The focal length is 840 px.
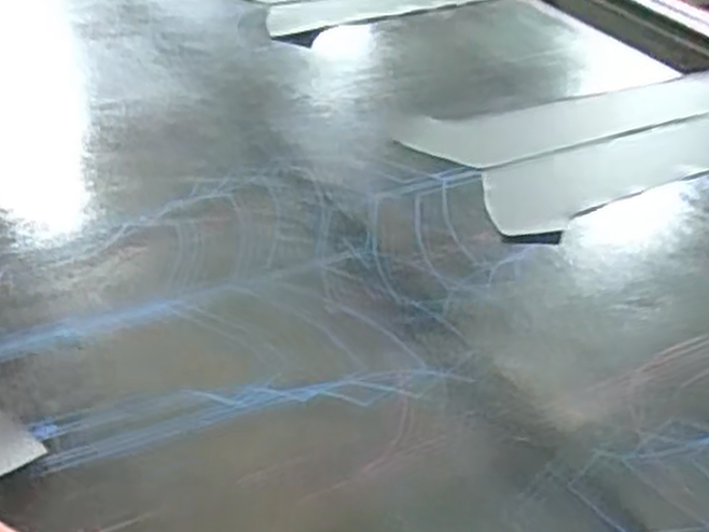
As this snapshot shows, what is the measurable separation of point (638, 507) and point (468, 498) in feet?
0.335

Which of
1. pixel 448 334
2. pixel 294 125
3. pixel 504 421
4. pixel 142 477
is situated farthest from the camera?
pixel 294 125

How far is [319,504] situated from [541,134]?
489 mm

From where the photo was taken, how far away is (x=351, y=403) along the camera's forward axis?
0.563m

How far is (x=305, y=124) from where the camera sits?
86.6 centimetres

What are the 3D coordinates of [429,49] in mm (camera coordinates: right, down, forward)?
(90, -262, 1031)

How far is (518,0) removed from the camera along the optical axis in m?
1.121

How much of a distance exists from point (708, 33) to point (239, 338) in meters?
0.753

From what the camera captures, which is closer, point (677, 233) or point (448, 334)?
point (448, 334)

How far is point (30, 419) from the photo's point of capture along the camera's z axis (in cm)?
54.3

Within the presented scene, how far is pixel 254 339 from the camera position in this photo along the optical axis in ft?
2.009

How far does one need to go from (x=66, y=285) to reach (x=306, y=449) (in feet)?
0.817

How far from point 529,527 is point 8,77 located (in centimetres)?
127.0

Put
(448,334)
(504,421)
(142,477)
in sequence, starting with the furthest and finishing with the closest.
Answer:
(448,334), (504,421), (142,477)

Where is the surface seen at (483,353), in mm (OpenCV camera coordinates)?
(92, 63, 605)

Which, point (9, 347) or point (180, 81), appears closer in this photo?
point (9, 347)

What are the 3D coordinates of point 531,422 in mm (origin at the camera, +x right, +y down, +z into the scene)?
(117, 103, 556)

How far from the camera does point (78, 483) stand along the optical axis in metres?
0.495

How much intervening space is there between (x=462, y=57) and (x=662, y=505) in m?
0.637

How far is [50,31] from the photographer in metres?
1.351

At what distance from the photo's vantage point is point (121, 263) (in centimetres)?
67.5

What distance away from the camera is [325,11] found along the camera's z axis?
3.568 ft

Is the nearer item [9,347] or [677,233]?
[9,347]
